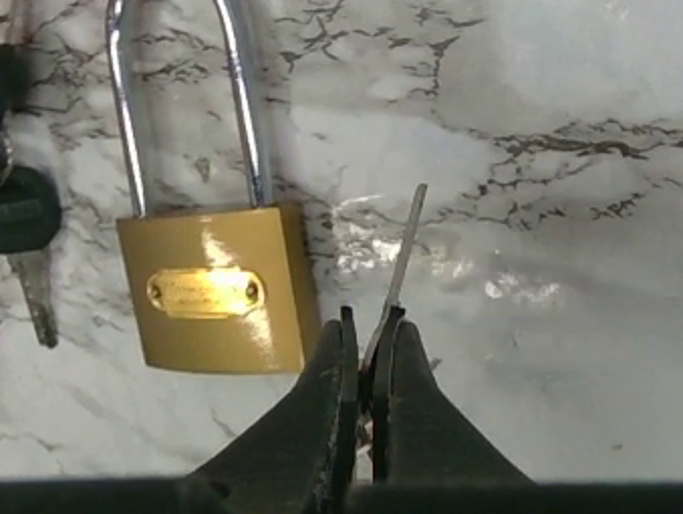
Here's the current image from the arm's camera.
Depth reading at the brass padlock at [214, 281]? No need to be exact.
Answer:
It's about 22 cm away.
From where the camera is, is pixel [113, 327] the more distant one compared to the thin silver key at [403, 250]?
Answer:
Yes
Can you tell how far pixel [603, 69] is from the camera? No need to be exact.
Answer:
Estimated at 17 cm.
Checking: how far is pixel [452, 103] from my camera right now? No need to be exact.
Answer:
Estimated at 19 cm.
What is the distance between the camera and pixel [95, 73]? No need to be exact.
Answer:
24 cm, roughly.
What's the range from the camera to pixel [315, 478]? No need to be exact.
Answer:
I'd say 8 cm.
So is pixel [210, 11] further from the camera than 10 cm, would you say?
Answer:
Yes
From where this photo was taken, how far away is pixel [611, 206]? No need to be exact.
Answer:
Estimated at 18 cm.
